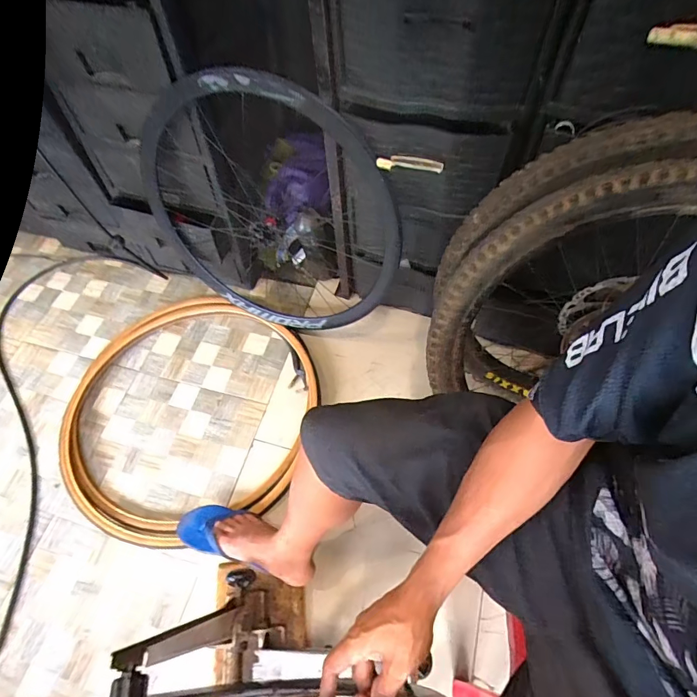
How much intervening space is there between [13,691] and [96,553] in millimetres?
264

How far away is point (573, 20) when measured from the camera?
530mm

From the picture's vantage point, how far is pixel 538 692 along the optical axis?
1.339 feet

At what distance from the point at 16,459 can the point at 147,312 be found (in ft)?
1.68

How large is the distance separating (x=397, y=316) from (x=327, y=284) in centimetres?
24.9

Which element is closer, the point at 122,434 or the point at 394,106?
the point at 394,106

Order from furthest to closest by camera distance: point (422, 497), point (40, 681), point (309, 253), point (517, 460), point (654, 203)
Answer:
point (309, 253)
point (40, 681)
point (654, 203)
point (422, 497)
point (517, 460)

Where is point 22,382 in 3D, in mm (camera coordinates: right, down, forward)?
(-921, 95, 1186)

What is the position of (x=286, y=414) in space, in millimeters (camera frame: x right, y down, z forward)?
(-163, 174, 1103)

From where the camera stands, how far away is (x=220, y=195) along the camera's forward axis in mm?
993

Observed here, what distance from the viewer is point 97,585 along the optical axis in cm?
93.1

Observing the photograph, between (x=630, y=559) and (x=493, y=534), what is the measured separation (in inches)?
4.79

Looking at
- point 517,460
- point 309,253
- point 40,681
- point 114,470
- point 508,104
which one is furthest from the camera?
point 309,253

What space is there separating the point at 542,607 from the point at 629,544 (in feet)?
0.35

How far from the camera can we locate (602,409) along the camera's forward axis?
0.33 metres

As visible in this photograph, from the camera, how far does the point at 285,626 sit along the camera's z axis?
82.9 centimetres

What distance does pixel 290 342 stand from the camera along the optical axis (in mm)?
1201

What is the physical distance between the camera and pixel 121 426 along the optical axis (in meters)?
1.11

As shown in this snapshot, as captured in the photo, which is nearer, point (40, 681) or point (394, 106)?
point (394, 106)

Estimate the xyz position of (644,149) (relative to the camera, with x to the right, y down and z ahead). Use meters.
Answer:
(0.409, -0.275, 0.579)

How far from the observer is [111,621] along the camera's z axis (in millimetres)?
896

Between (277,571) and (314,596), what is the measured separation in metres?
0.12
